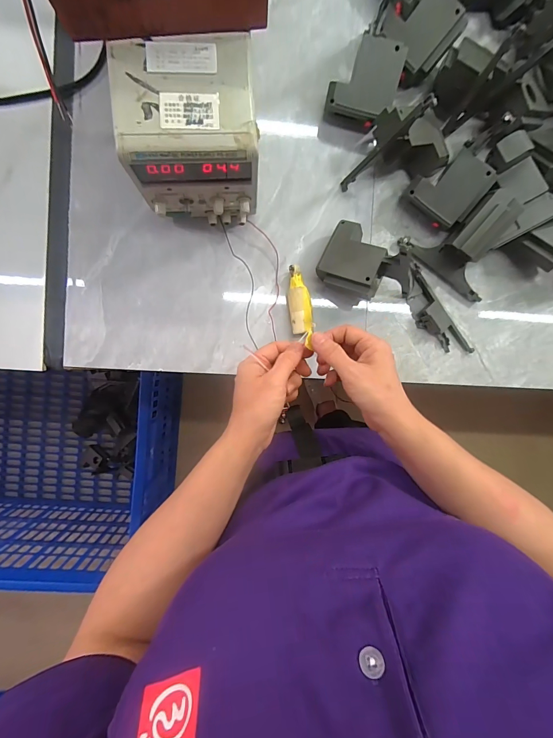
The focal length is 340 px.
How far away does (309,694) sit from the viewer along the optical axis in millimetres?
150

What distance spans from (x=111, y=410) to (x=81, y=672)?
1.06m

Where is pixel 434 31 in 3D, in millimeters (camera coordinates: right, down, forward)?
(194, -413, 413)

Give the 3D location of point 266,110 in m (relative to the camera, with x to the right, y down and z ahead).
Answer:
(-0.014, -0.350, 0.456)

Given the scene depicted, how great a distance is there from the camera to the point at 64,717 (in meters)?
0.19

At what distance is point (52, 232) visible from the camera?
0.43 m

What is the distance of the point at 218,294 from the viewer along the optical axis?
451mm

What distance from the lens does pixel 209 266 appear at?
0.45 metres

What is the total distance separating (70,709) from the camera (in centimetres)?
19.2

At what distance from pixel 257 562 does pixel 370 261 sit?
33.8 centimetres

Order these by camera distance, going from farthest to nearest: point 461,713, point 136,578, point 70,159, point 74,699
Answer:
point 70,159 → point 136,578 → point 74,699 → point 461,713

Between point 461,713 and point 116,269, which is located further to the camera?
point 116,269

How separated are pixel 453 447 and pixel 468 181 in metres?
0.33

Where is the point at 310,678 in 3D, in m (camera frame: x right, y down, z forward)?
(0.015, 0.142, 0.155)

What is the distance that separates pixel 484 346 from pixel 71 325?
0.56 metres

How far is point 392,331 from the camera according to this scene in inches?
18.46

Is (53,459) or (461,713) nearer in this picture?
(461,713)

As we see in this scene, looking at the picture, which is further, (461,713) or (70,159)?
(70,159)

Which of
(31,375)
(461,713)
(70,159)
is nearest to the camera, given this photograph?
(461,713)

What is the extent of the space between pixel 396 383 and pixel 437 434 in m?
0.06

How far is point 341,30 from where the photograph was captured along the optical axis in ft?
1.50

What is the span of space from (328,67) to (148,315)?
41.5 cm

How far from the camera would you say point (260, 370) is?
0.32 m
